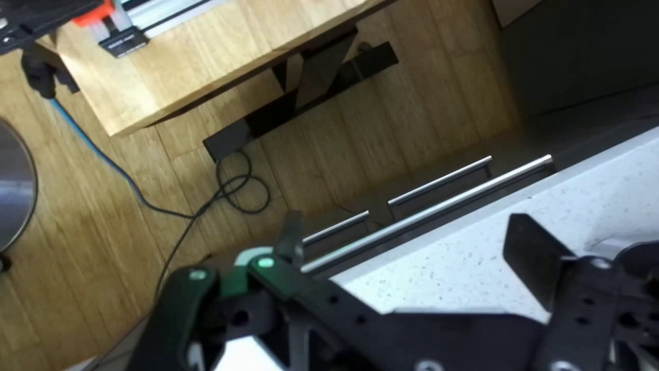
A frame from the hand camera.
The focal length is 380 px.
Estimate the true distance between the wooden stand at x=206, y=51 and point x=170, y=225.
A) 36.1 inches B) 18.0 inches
A) 36.1 inches
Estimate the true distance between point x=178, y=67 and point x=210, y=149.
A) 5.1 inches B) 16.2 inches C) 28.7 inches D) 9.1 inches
C) 28.7 inches
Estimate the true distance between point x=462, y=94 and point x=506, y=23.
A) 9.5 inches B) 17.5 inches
A) 9.5 inches
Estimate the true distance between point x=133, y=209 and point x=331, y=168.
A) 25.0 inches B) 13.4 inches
A) 25.0 inches
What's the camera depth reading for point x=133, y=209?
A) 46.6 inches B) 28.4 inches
A) 46.6 inches
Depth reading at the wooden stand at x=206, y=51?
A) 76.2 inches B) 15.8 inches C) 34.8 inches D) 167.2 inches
B) 15.8 inches
